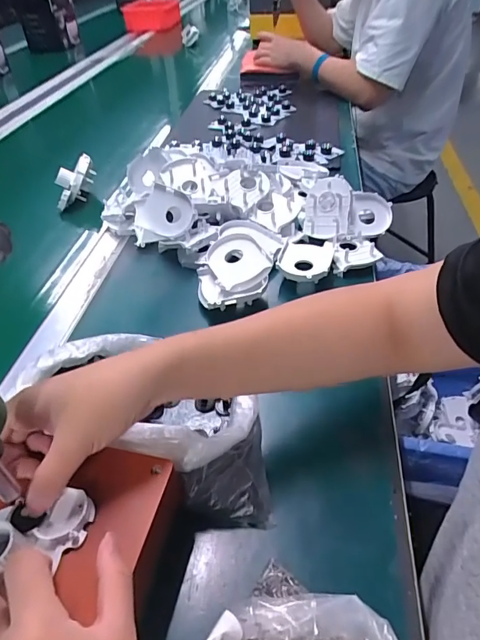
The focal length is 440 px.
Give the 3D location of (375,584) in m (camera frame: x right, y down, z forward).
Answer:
(0.095, 0.185, 0.306)

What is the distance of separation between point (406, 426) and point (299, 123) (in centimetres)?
69.0

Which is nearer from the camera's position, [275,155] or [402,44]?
[275,155]

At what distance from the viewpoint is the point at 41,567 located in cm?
22.1

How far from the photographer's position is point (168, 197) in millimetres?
588

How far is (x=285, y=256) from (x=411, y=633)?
418 millimetres

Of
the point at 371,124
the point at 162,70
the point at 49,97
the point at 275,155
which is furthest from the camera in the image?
the point at 162,70

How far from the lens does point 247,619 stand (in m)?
0.25

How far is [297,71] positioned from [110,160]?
552mm

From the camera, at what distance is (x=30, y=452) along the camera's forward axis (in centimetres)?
30.0

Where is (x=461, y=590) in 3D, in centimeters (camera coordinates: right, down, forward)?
(13.4, 16.4, 26.6)

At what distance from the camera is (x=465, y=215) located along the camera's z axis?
1503 mm

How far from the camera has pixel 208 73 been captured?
1332 mm

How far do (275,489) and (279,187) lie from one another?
17.84 inches

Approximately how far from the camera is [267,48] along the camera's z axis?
1.09m

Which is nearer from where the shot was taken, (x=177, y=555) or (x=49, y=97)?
(x=177, y=555)

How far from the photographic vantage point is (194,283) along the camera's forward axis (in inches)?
22.86

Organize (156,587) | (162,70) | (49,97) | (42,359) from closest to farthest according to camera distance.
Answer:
1. (156,587)
2. (42,359)
3. (49,97)
4. (162,70)

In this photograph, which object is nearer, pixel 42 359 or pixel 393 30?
pixel 42 359

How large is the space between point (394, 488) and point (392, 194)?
1027mm

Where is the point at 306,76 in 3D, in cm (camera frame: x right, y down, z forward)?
(15.9, -58.6, 105.7)

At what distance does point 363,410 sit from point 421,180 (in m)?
1.01

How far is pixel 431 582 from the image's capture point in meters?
0.33
